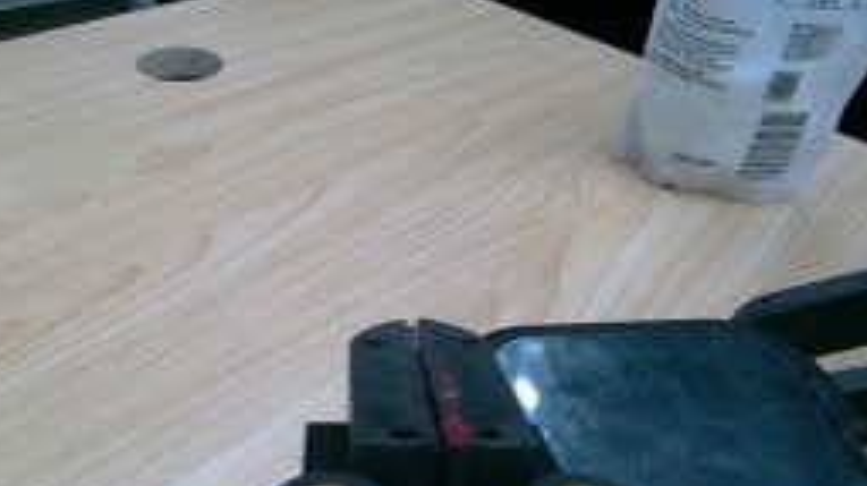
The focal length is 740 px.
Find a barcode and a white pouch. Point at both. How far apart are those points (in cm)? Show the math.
Barcode: pixel (783, 124), depth ~ 32.5 cm
White pouch: pixel (776, 8), depth ~ 29.7 cm
Gap in the image plane ~ 4.3 cm
Depth gap = 32.5 - 29.7 = 2.8 cm
Distance = sqrt(gap in the image plane**2 + depth gap**2) = sqrt(4.3**2 + 2.8**2) = 5.1 cm
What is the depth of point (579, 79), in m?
0.448
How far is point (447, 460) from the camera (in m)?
0.077
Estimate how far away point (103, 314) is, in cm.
26.7
